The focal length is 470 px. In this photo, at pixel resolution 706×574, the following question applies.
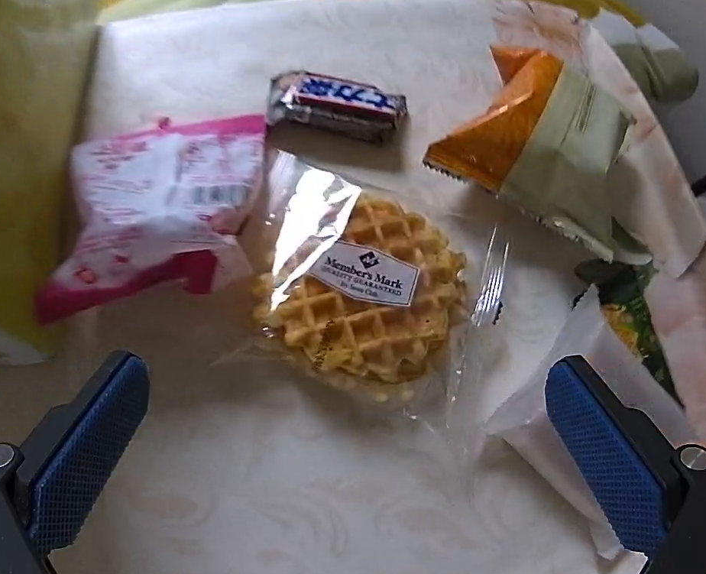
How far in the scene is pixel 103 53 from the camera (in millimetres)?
248

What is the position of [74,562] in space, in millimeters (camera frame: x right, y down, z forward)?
(-128, 135, 164)

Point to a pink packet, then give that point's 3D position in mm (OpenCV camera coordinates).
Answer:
(159, 207), at (-78, -30, 174)

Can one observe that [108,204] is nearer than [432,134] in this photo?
Yes

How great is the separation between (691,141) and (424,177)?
2.321 ft

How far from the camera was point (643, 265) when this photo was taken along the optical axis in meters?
0.241

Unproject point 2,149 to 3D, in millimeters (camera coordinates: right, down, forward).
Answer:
(-137, -49, 138)

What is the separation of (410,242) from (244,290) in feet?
0.261

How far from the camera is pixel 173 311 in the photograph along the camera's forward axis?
208mm

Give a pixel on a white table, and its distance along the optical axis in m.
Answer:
(273, 559), 0.182 m

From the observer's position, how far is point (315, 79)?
0.236m

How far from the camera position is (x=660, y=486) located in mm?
62

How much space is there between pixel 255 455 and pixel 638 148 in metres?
0.295

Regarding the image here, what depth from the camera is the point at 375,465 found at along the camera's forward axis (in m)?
0.202

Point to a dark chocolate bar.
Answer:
[338, 109]

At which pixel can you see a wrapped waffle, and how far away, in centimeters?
(361, 291), 19.2 centimeters

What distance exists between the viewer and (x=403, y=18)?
0.289 meters

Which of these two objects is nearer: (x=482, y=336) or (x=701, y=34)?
(x=482, y=336)

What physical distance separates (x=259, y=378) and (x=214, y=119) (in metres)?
0.145

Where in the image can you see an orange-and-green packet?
(541, 146)

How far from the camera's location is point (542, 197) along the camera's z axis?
0.722 ft

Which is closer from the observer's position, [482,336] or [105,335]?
[105,335]
